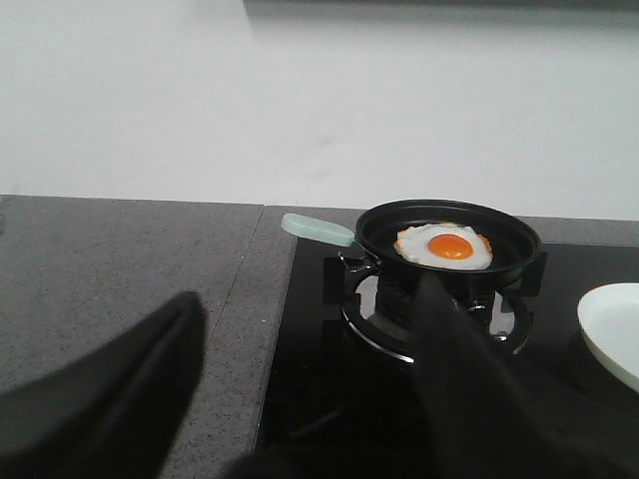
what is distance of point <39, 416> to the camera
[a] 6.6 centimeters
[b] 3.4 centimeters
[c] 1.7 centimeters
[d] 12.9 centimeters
a
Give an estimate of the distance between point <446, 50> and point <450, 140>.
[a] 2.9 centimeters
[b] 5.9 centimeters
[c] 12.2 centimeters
c
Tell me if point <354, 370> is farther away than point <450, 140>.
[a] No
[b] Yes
a
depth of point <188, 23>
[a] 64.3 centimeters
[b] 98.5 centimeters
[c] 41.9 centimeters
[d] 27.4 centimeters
a
